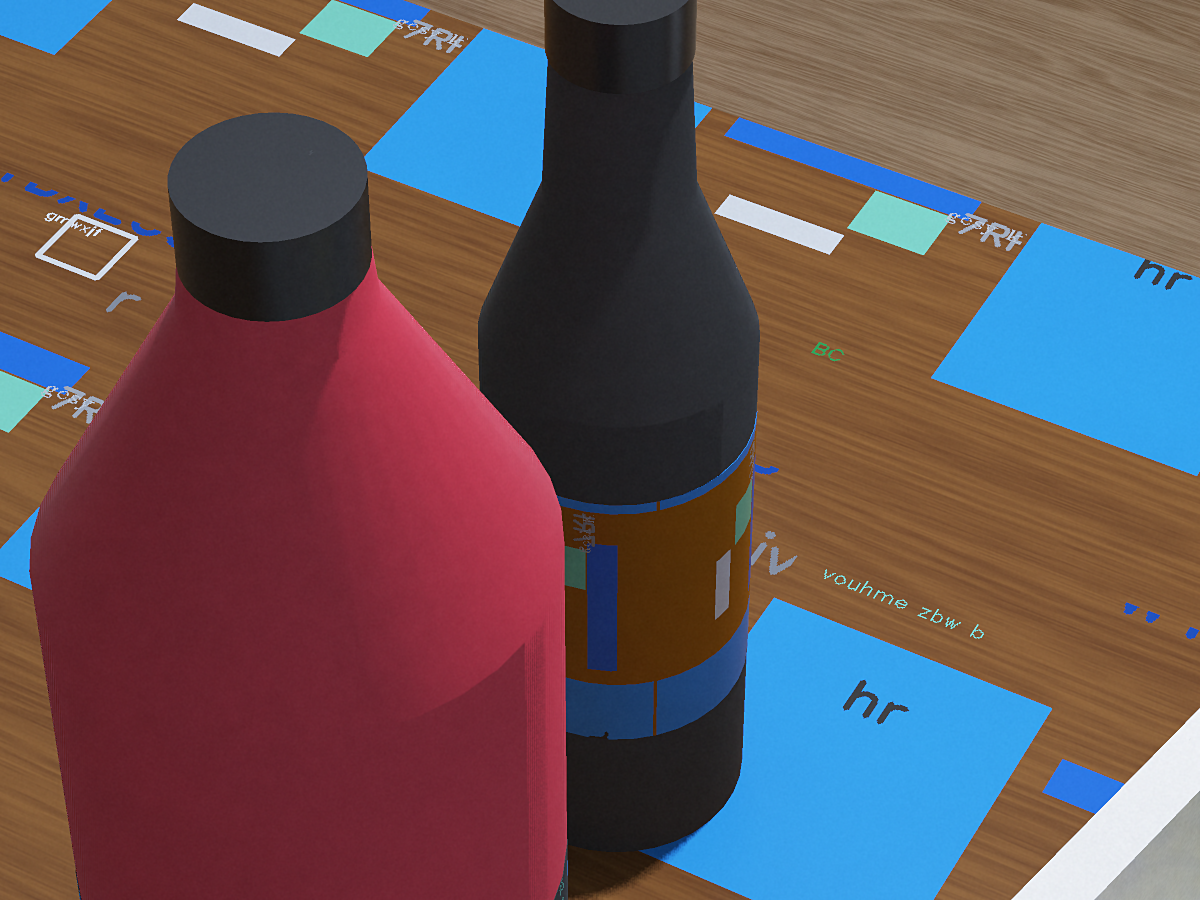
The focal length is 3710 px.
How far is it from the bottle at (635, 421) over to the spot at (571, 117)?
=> About 2.7 inches.
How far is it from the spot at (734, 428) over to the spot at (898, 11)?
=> About 62.1 inches.
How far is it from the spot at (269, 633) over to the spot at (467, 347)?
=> About 16.3 inches.
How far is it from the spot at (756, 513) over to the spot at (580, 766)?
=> About 4.8 inches.
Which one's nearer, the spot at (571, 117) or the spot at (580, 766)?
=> The spot at (571, 117), by the look of it.
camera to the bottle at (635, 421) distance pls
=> The depth is 30.1 inches.
